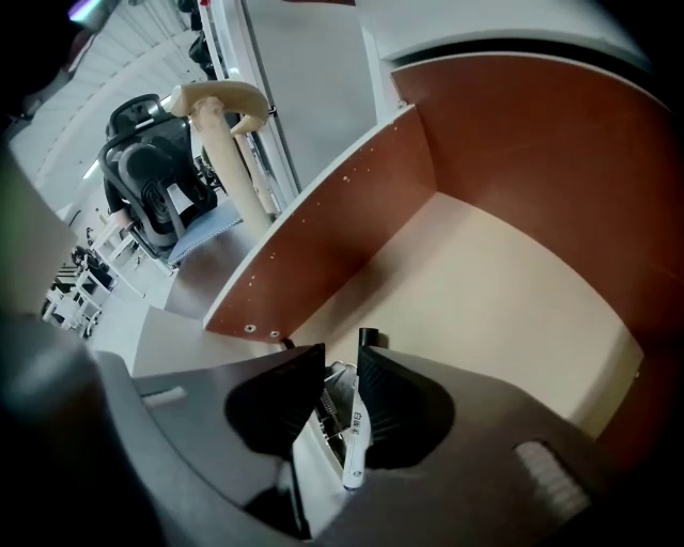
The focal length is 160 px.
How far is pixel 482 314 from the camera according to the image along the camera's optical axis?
9.4 cm

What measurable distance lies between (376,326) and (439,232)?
10.4 cm

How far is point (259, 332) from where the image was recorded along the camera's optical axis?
0.16 metres

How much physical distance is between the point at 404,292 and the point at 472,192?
4.29 inches

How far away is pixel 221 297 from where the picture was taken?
118 millimetres

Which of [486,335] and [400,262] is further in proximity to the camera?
[400,262]

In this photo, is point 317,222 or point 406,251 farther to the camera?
point 406,251

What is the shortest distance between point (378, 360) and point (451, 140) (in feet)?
0.52

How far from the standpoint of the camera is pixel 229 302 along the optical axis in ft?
0.40

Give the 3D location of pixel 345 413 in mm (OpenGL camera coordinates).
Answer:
(3, -129, -116)

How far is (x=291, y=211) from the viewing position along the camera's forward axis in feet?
0.35

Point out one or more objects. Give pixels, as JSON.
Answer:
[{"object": "white pen", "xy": [356, 433]}, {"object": "drawer", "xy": [502, 267]}]

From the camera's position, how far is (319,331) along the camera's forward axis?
17.2cm

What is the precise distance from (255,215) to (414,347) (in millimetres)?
188

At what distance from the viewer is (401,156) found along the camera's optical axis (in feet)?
0.36

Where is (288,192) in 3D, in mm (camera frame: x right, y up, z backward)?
(-166, 235, -456)

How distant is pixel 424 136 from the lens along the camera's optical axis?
104 millimetres

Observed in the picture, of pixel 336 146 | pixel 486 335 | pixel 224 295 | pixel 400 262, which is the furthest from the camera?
pixel 336 146
